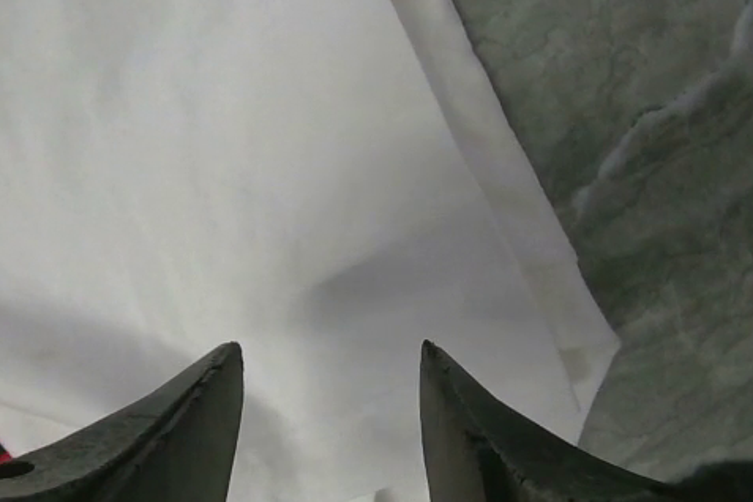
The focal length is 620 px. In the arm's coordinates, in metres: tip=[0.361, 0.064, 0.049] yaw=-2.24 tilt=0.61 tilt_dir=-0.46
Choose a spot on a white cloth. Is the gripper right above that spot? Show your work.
White cloth: pixel (139, 138)
Going straight down, the gripper lands at: (351, 313)
Gap right in the picture ≈ -0.060 m
Gap up in the picture ≈ 0.050 m
Picture right, in the arm's axes = (cos(yaw), sin(yaw)) = (cos(-2.24), sin(-2.24)) = (-0.620, -0.784)
Picture up, in the arm's axes = (-sin(yaw), cos(yaw)) = (0.784, -0.620)
Move = gap right * picture right + gap up * picture up = -0.060 * (-0.620, -0.784) + 0.050 * (0.784, -0.620) = (0.076, 0.016) m
Target = tip + move = (0.361, 0.064) + (0.076, 0.016) = (0.437, 0.080) m
Length of the move = sqrt(0.076^2 + 0.016^2) = 0.078 m
Lined up (within 0.02 m)? 0.078 >= 0.02, so no
